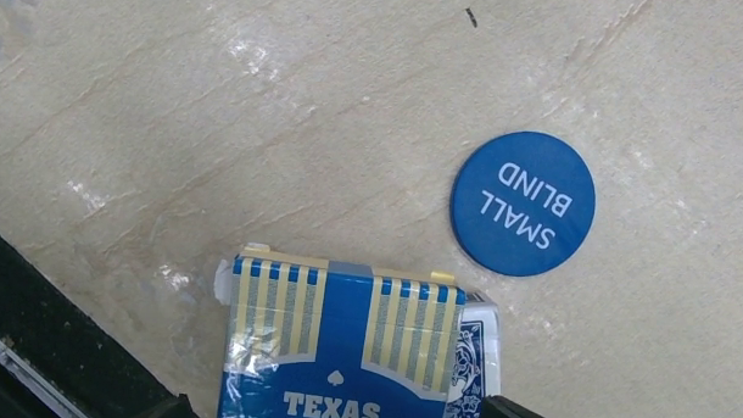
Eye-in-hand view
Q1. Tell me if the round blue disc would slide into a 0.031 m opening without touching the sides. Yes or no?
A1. no

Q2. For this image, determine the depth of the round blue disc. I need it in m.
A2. 0.178 m or so.

